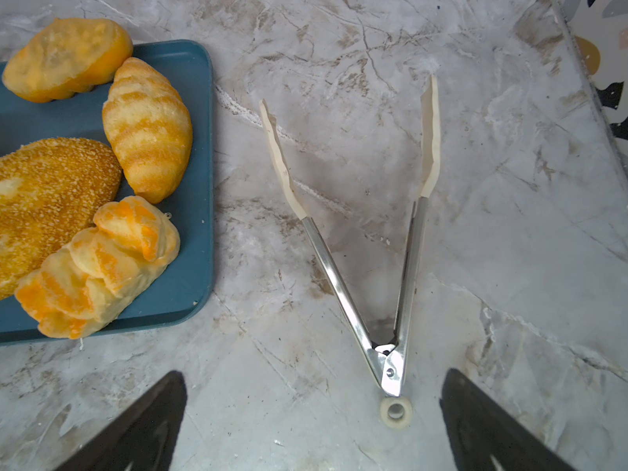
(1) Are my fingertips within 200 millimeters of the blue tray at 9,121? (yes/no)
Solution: no
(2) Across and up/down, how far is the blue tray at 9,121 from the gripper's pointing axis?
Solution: 312 millimeters left / 61 millimeters up
